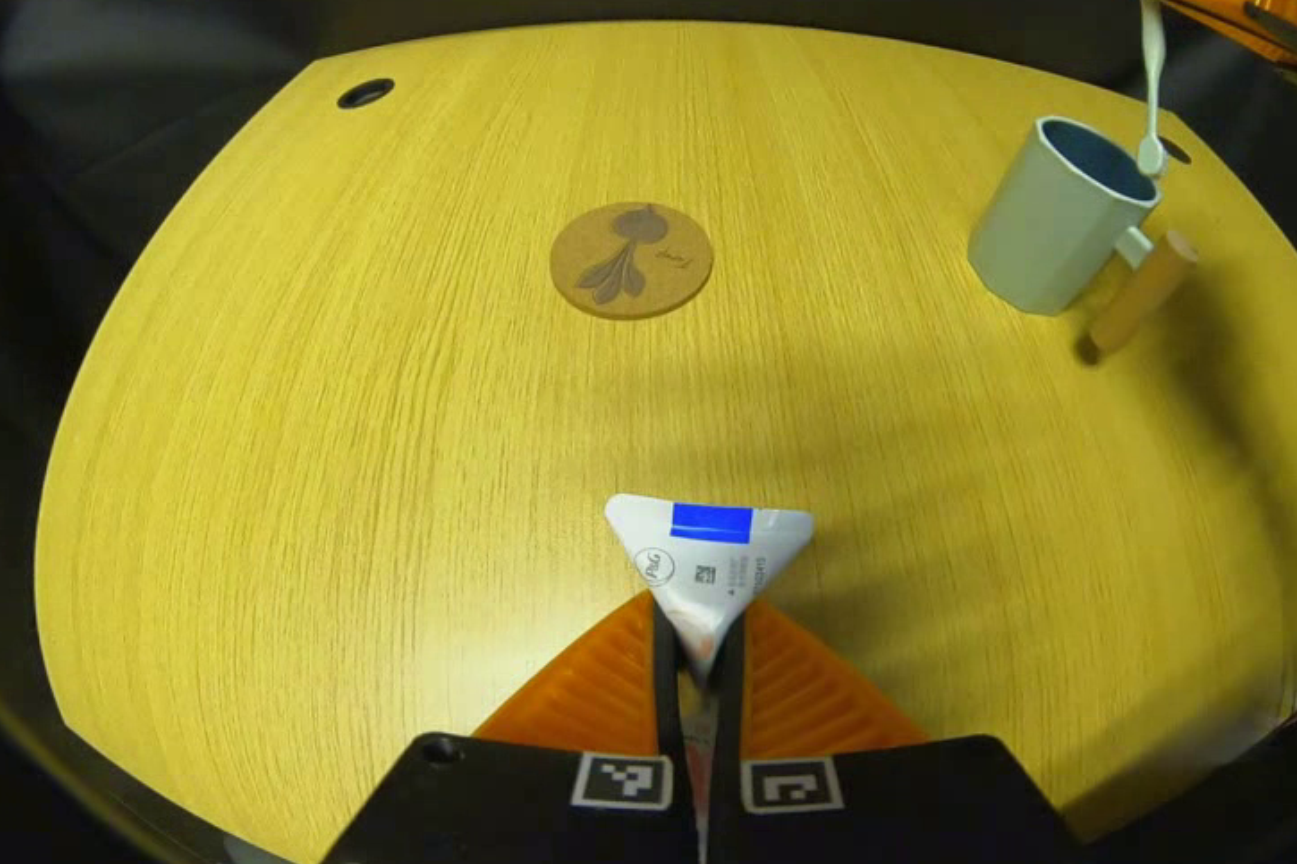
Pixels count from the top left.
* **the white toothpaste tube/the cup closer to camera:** the white toothpaste tube
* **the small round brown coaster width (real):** 7.0 centimeters
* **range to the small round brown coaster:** 24.8 centimeters
